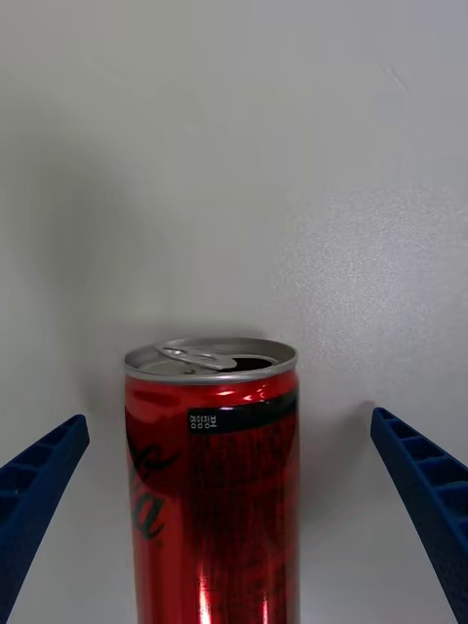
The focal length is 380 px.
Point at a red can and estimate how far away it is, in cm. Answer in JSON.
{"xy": [210, 477], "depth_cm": 9.5}
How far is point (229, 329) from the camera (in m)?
0.14
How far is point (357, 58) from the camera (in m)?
0.13
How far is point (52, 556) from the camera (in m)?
0.15
